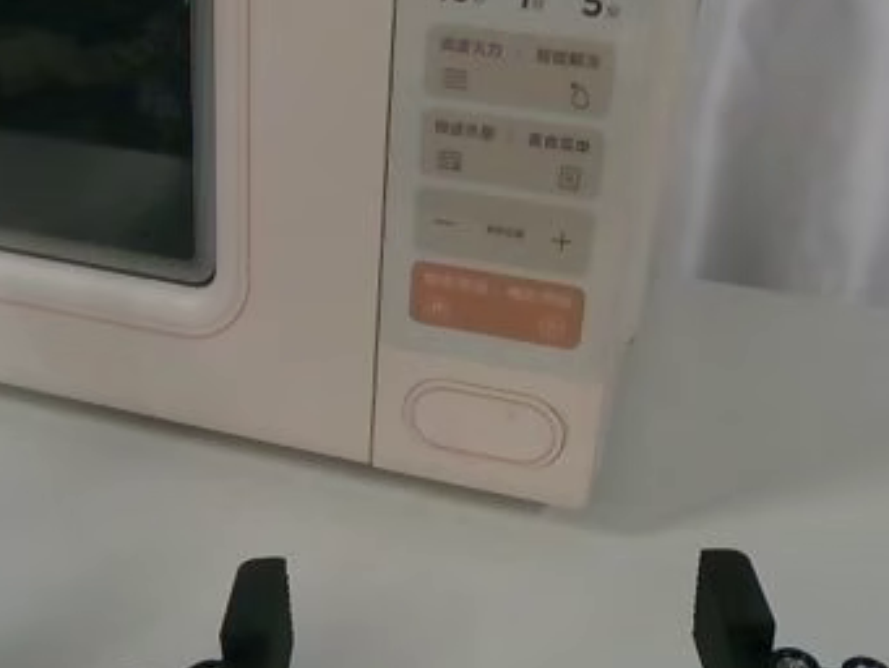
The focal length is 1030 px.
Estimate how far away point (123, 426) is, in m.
0.42
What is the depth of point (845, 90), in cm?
62.2
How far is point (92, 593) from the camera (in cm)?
33.0
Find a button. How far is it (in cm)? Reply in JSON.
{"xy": [483, 421], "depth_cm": 36.2}
